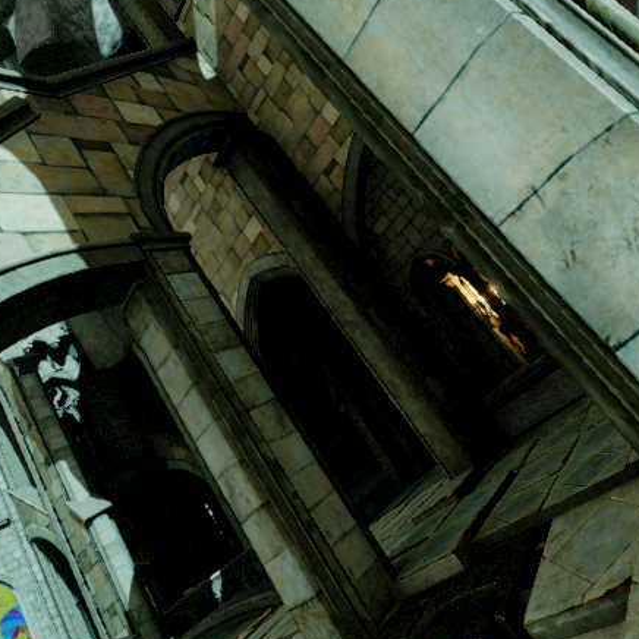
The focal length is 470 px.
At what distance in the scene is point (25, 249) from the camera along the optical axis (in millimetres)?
4759

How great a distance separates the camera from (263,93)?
29.9ft

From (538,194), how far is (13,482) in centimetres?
2456

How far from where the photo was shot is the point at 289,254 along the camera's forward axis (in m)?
8.09

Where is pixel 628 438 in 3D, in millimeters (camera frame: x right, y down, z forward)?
(958, 365, 1418)

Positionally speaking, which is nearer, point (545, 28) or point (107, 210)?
point (545, 28)

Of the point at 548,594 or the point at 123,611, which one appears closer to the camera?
the point at 548,594

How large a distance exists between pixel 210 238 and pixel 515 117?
1024 cm

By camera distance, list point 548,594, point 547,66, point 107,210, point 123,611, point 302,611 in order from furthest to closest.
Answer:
point 123,611
point 107,210
point 302,611
point 548,594
point 547,66

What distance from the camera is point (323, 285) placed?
776 cm

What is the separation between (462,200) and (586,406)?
5.21 metres

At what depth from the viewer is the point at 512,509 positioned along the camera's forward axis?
4.31 m

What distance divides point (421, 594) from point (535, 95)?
448 cm

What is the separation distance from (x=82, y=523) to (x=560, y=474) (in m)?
16.6

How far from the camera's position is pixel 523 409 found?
22.4 feet

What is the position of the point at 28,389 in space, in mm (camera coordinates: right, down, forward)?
(-10430, 2408, 18058)

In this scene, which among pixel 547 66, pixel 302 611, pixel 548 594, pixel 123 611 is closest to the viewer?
pixel 547 66

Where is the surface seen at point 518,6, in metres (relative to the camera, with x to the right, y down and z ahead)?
(0.58, -0.92, 1.27)

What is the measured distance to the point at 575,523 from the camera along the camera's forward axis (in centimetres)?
304

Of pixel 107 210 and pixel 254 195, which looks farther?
pixel 254 195

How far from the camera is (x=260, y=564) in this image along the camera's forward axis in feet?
67.6

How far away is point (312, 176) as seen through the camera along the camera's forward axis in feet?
28.6

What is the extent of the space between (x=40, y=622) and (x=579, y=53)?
79.3ft
